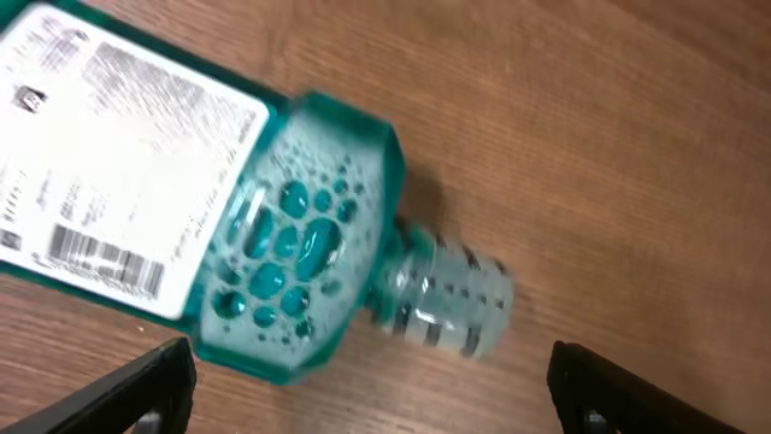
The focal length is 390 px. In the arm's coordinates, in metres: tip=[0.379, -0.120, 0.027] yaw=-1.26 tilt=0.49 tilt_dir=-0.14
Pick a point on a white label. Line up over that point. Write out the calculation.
White label: pixel (129, 134)
Going straight down, the gripper lands at: (356, 319)
Gap right in the image ≈ -0.056 m
Gap up in the image ≈ 0.053 m
Image right, in the arm's axes = (cos(yaw), sin(yaw)) = (cos(-1.26), sin(-1.26)) = (0.306, -0.952)
Image up, in the arm's axes = (-sin(yaw), cos(yaw)) = (0.952, 0.306)
Move = gap right × image right + gap up × image up = -0.056 × (0.306, -0.952) + 0.053 × (0.952, 0.306) = (0.033, 0.070) m
New position = tip + move = (0.379, -0.120) + (0.033, 0.070) = (0.412, -0.050) m
Distance to move = √(0.033² + 0.070²) = 0.077 m
Already lined up (within 0.02 m)? 0.077 ≥ 0.02, so no
